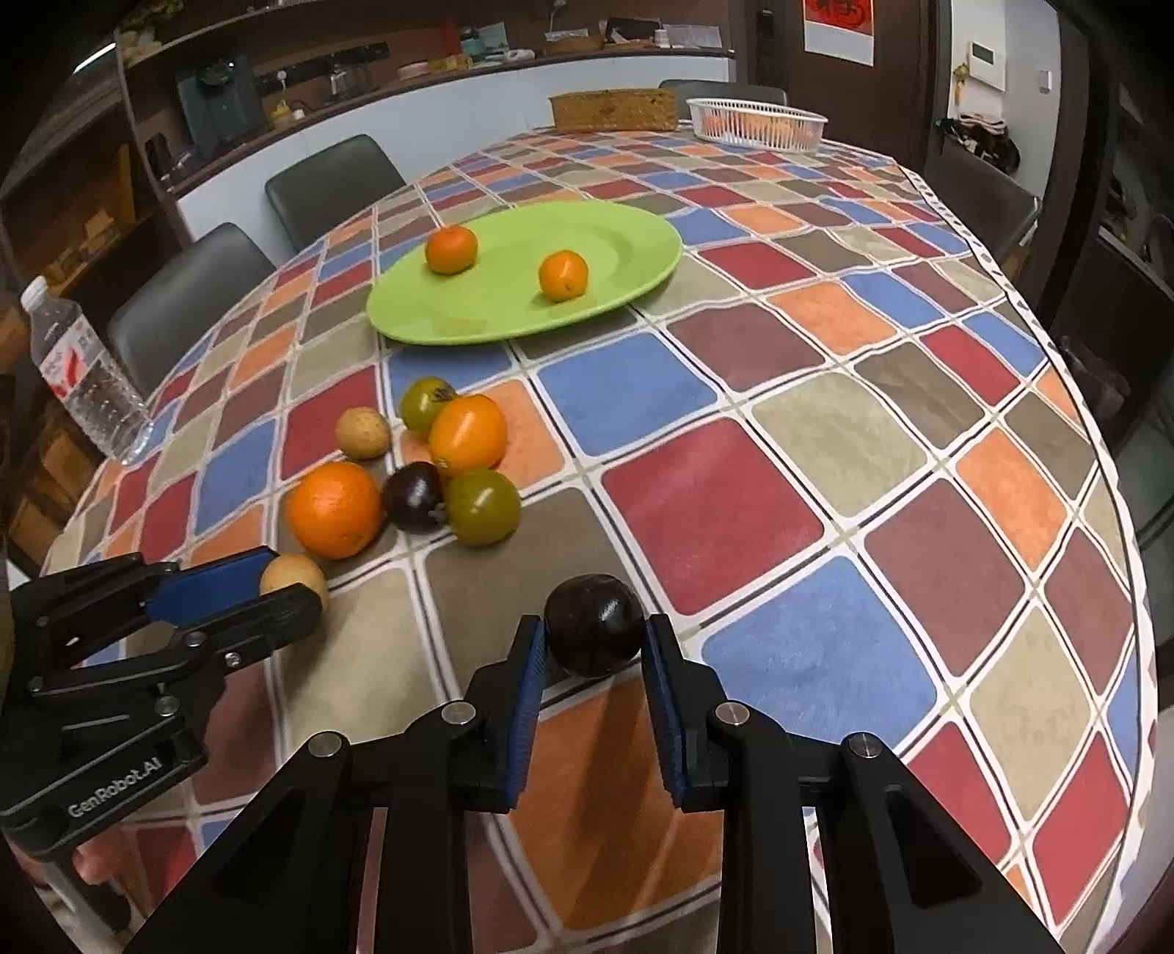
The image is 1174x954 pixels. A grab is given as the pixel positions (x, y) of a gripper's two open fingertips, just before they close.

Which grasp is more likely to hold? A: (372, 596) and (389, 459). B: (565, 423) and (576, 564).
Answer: A

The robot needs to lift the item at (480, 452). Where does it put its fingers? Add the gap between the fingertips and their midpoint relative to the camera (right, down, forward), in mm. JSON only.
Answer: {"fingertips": [[408, 454], [415, 575]], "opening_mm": 62, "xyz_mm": [-73, 1, 170]}

